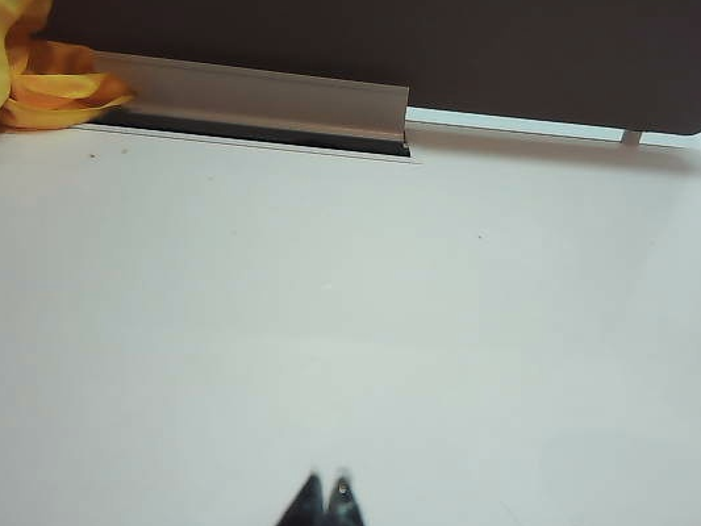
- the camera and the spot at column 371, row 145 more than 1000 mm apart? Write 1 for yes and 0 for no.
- 0
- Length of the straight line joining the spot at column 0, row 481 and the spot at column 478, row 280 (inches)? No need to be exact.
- The distance is about 13 in.
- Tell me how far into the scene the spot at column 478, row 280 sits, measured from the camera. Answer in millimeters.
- 449 mm or so.
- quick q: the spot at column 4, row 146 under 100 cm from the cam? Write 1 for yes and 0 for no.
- 1
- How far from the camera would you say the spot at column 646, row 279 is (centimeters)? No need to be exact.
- Roughly 48 cm.
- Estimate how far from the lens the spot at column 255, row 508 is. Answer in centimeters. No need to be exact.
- Somewhere near 27 cm.
